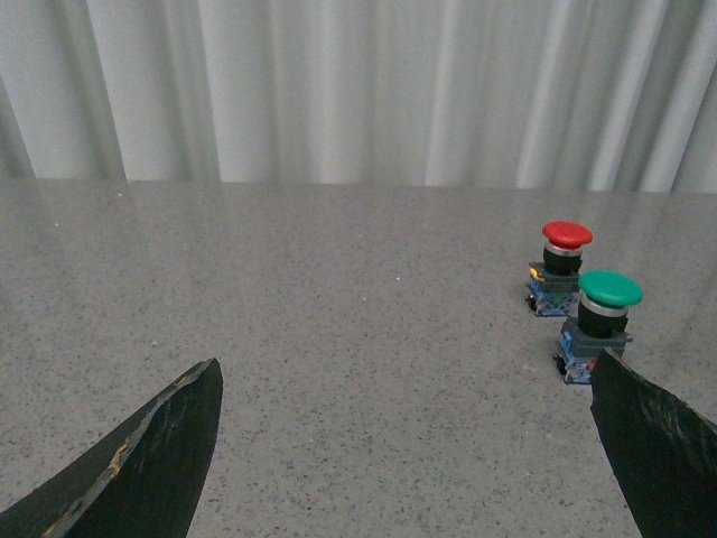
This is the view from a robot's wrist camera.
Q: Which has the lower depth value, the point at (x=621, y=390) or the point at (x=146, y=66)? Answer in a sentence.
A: Comparing the point at (x=621, y=390) and the point at (x=146, y=66), the smaller distance from the camera belongs to the point at (x=621, y=390).
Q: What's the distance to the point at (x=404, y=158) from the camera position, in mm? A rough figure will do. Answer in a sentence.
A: The point at (x=404, y=158) sits 680mm from the camera.
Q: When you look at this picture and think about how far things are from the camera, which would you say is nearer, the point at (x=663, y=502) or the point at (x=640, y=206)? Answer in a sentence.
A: Comparing how far the point at (x=663, y=502) and the point at (x=640, y=206) are from the camera, the nearer is the point at (x=663, y=502).
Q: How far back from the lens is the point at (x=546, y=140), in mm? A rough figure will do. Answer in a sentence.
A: The image puts the point at (x=546, y=140) at a depth of 652mm.
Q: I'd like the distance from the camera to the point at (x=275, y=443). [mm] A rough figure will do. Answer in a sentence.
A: The point at (x=275, y=443) has a depth from the camera of 265mm.
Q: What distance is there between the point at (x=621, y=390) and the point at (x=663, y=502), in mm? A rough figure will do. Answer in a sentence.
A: Measured point to point, the point at (x=621, y=390) and the point at (x=663, y=502) are 20mm apart.
